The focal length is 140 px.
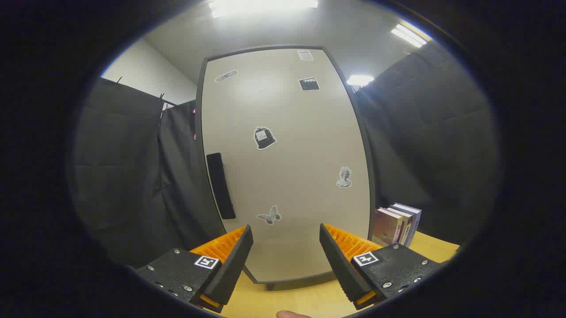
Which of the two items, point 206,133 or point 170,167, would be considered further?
point 170,167

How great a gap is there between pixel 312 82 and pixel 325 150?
0.629ft

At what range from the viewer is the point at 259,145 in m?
0.281

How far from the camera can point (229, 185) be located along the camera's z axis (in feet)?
0.908

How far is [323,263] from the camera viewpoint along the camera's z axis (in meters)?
0.287

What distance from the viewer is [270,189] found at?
11.11 inches

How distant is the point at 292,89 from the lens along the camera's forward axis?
0.287 metres

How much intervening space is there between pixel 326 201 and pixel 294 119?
0.685 ft

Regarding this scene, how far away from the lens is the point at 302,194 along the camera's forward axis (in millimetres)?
287

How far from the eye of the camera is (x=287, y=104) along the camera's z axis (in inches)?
11.24

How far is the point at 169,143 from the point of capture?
965 millimetres

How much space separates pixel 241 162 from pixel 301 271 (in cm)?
35.8

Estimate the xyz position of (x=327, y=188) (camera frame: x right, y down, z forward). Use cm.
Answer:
(8.6, 5.6, 29.0)

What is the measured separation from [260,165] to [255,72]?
0.267m

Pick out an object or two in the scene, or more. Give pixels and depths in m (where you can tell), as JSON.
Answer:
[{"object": "lone cabinet", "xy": [287, 177], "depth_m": 0.285}, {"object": "wooden table", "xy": [300, 300]}]

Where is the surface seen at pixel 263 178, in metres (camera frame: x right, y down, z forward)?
(-0.046, 0.030, 0.281)

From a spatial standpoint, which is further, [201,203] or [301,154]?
[201,203]
